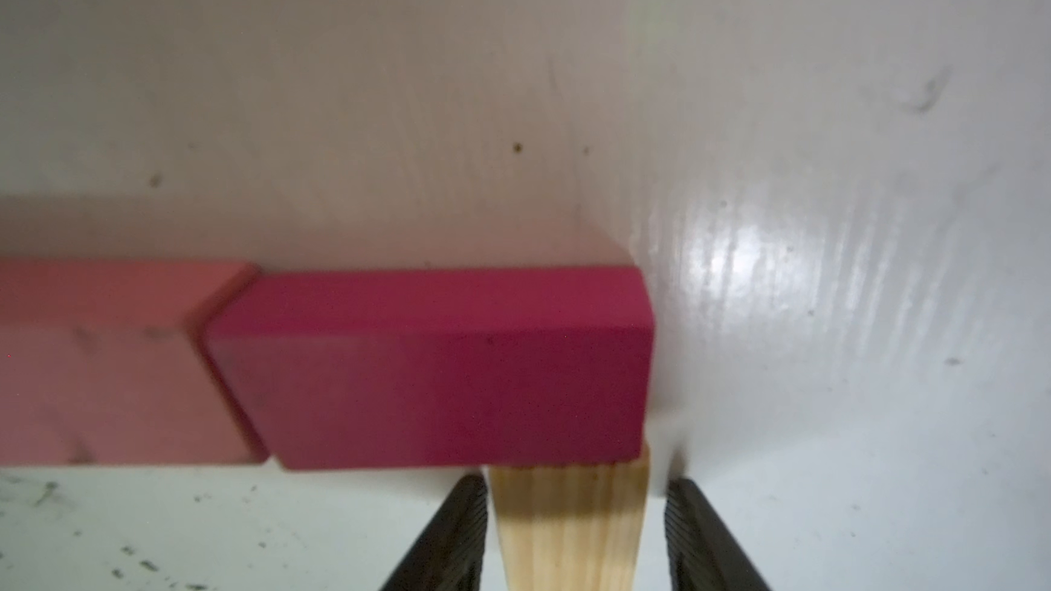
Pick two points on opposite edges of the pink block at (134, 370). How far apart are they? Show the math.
Real span ~ 3.0 cm
Edge pixels: (134, 260), (134, 464)
Apparent span = 464 - 260 = 204 px
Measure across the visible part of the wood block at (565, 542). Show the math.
Real span ~ 2.9 cm
Edge pixels: (502, 553), (642, 529)
Apparent span = sqrt((642 - 502)**2 + (553 - 529)**2) = 142 px
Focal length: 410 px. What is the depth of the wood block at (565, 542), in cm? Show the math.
Distance from the camera = focal length * real span / apparent span = 410 * 2.9 / 142 = 8.4 cm
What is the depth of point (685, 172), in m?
0.059
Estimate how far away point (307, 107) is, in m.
0.053
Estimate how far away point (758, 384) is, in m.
0.081
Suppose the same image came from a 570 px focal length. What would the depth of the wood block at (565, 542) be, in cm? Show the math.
Distance from the camera = focal length * real span / apparent span = 570 * 2.9 / 142 = 11.6 cm
